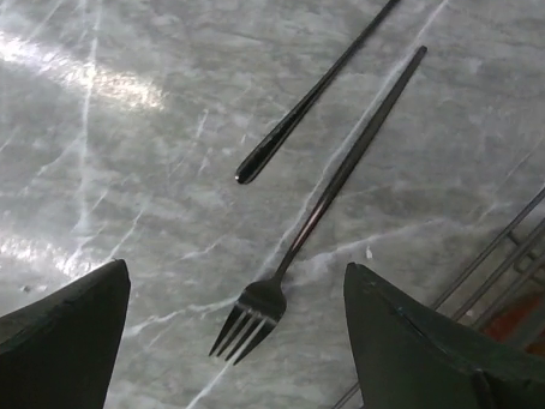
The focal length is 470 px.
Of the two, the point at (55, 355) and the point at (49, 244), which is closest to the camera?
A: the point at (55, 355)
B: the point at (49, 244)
A: the point at (55, 355)
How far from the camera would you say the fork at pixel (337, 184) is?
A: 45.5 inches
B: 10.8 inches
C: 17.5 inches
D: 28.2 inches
B: 10.8 inches
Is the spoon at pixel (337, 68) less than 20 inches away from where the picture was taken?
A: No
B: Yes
B: Yes
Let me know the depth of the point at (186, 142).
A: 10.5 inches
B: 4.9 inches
A: 10.5 inches
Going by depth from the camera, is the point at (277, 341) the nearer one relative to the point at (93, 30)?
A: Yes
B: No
B: No
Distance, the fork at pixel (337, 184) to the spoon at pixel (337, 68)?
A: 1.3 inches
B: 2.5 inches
B: 2.5 inches
